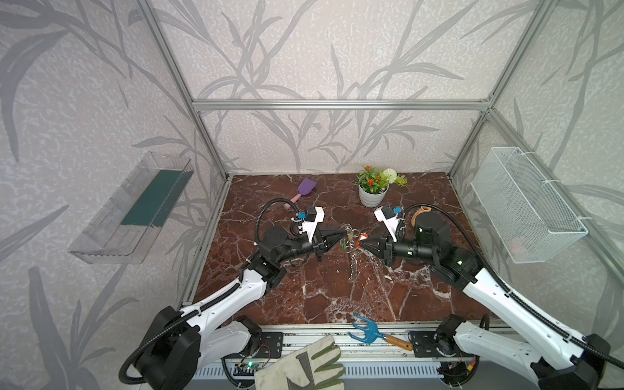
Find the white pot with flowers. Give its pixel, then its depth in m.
(373, 186), 0.993 m
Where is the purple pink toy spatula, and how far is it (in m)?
(306, 186), 1.175 m
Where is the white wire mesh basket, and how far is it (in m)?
(541, 230), 0.617 m
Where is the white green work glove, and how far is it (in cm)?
(316, 367), 70.9 cm
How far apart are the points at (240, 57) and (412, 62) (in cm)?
61.4
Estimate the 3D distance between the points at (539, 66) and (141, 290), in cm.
143.0
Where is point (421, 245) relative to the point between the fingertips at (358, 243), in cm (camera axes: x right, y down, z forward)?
13.9, -1.1, -8.9
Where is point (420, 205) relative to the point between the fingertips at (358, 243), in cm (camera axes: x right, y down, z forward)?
15.0, -10.8, -5.3
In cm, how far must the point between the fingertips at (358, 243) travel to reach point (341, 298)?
29.6
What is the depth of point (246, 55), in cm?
84.0
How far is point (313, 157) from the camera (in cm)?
120.1
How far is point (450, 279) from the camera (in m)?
0.51
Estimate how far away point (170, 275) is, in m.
0.86
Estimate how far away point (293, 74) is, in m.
0.89
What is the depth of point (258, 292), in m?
0.56
